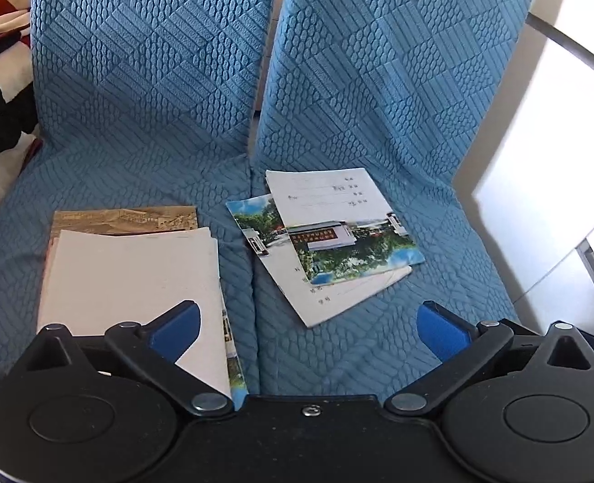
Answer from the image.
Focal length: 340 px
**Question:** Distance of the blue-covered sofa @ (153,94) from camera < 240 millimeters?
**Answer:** No.

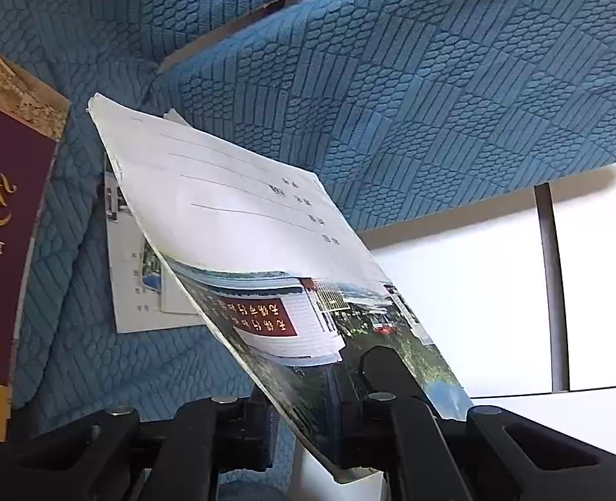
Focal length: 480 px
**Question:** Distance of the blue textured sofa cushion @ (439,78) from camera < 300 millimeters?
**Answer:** No.

